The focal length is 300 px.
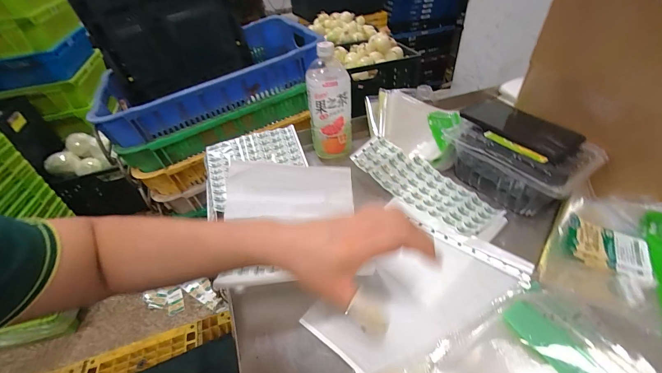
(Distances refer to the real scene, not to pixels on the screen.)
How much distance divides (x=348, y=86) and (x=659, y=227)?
0.520 meters

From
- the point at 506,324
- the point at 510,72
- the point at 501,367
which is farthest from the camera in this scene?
the point at 510,72

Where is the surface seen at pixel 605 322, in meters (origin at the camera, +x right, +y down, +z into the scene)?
(0.334, 0.165, 0.361)

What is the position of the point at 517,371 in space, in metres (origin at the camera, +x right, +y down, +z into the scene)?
(0.190, 0.189, 0.302)

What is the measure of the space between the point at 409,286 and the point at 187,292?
1.227 m

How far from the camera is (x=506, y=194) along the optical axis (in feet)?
1.694

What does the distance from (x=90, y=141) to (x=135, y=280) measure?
59.61 inches

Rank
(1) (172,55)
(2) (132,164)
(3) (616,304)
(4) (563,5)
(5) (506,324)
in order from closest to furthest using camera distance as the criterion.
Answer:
(5) (506,324) < (3) (616,304) < (4) (563,5) < (2) (132,164) < (1) (172,55)

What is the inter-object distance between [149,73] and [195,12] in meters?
0.227

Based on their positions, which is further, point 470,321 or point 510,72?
point 510,72

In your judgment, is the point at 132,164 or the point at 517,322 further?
the point at 132,164

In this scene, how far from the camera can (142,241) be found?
1.011ft

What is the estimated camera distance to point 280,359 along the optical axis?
13.68 inches

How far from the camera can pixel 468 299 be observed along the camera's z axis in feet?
1.256

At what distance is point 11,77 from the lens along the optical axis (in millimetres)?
1328

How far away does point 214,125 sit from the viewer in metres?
0.743

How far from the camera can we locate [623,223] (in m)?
0.470

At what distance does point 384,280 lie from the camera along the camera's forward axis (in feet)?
1.335

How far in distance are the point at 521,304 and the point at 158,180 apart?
31.66 inches

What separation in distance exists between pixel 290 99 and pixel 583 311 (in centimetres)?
70.8

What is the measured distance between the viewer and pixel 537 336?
33.1 cm

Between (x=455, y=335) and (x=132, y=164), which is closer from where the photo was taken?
(x=455, y=335)

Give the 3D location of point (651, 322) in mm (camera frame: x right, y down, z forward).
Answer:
(392, 167, 362)
